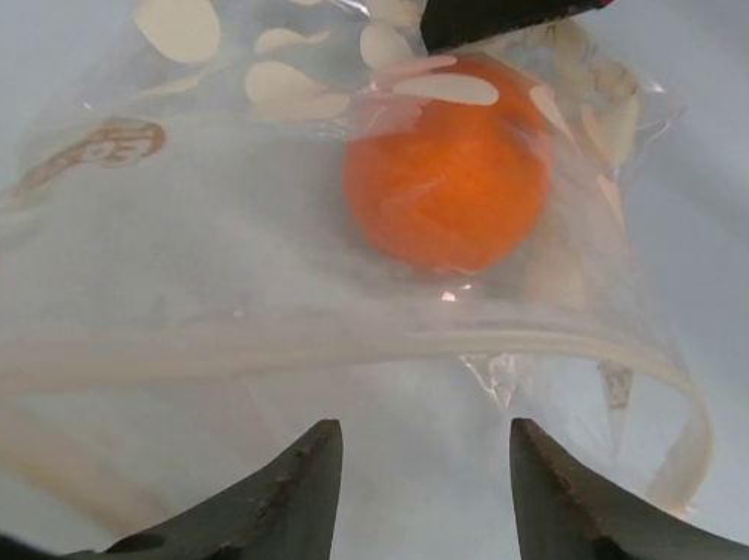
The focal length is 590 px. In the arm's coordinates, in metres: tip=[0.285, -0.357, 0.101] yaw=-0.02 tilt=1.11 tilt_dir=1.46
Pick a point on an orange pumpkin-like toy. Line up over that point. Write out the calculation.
Orange pumpkin-like toy: pixel (445, 176)
Where the gripper would land: (389, 449)
Offset right in the image: about 0.015 m
Offset up in the image: about 0.093 m
Image right, in the arm's axes = (cos(yaw), sin(yaw)) = (cos(-0.02), sin(-0.02)) = (1.000, -0.020)
Image up, in the arm's axes = (-sin(yaw), cos(yaw)) = (0.020, 1.000)
Move = offset right * image right + offset up * image up = 0.015 * (1.000, -0.020) + 0.093 * (0.020, 1.000) = (0.017, 0.093) m
New position = tip + move = (0.285, -0.357) + (0.017, 0.093) = (0.302, -0.264) m
Distance to move = sqrt(0.017^2 + 0.093^2) = 0.095 m
Lined up before moving (within 0.02 m)? 0.095 >= 0.02, so no
